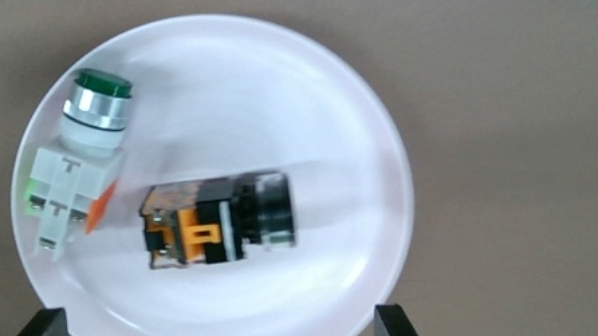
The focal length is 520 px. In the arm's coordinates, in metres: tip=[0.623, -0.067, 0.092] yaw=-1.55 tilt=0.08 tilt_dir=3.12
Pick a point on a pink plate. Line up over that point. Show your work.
Pink plate: at (361, 138)
Spot straight below the gripper: (229, 236)
Error right in the image ≈ 0.063 m
Error up in the image ≈ 0.036 m
Image right, in the arm's axes = (cos(yaw), sin(yaw)) = (cos(-1.55), sin(-1.55)) = (0.021, -1.000)
Image up, in the arm's axes = (-sin(yaw), cos(yaw)) = (1.000, 0.021)
Move = error right * image right + error up * image up = 0.063 * (0.021, -1.000) + 0.036 * (1.000, 0.021) = (0.037, -0.062) m
New position = tip + move = (0.623, -0.067) + (0.037, -0.062) = (0.660, -0.129) m
Length of the move = sqrt(0.037^2 + (-0.062)^2) = 0.072 m
Lined up before moving (within 0.02 m)? 0.072 >= 0.02, so no
